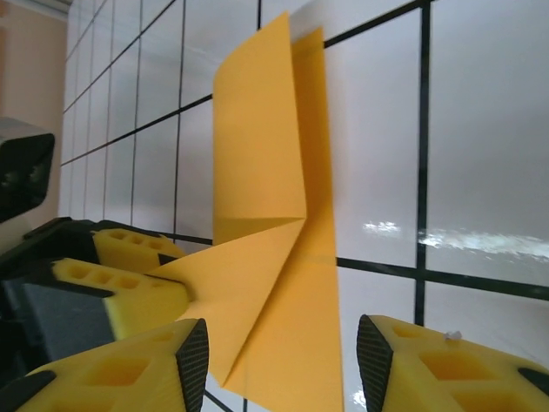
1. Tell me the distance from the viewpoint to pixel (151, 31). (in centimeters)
Roughly 32.9 centimeters from the viewpoint.
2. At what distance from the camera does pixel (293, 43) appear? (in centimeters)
Its depth is about 17.7 centimeters.
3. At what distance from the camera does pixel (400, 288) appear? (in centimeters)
About 12.7 centimeters from the camera.
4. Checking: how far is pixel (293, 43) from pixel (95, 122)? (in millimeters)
It comes to 392 millimeters.
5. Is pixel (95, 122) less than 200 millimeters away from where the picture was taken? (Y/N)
N
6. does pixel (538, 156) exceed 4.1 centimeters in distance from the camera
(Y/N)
Y
